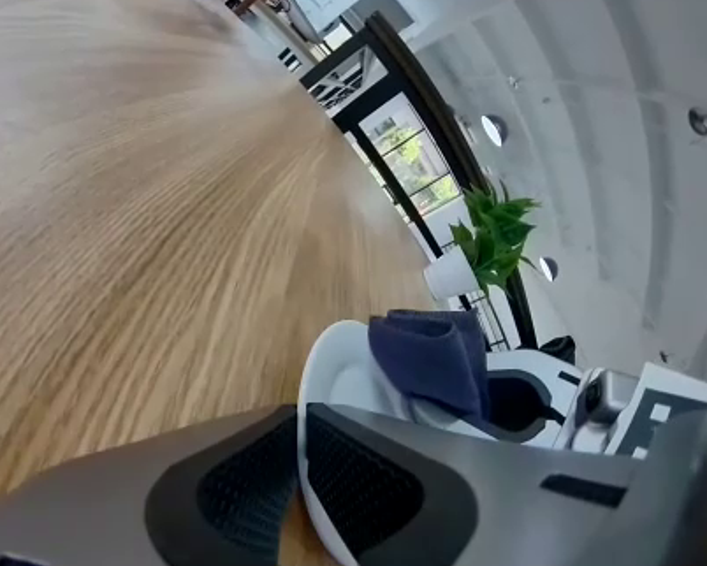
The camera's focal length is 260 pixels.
Query: The cloth at [435, 355] — depth?
Result: 15.7 centimeters
Query: Depth comparison between the plate at [335, 375] and the surface at [71, 211]: which is farther?
Result: The plate at [335, 375]
Query: How distant is the cloth at [435, 355] from the plate at [335, 375]?
Result: 6.0 centimeters
Query: Quick one: depth of the surface at [180, 129]?
Result: 12.2 centimeters
Query: Compare the surface at [449, 290] with the surface at [180, 373]: which one is closer to the camera?
Result: The surface at [180, 373]
Query: Does the surface at [210, 324] fall at a range of less than 17 centimeters from the camera? (Y/N)
Result: Y
